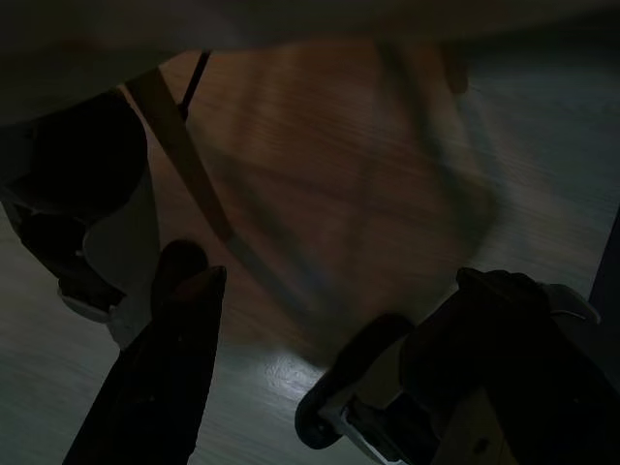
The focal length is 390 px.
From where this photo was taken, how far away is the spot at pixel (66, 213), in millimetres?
Its depth is about 197 millimetres.
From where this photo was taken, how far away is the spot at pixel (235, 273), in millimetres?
Its depth is about 533 millimetres.
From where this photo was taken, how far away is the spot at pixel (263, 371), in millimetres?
Its depth is about 518 millimetres.
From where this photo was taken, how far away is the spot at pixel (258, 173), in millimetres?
Its depth is about 534 millimetres.
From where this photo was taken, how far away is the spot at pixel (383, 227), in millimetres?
Its depth is about 520 millimetres.
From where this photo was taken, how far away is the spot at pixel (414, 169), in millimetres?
Its depth is about 522 millimetres.
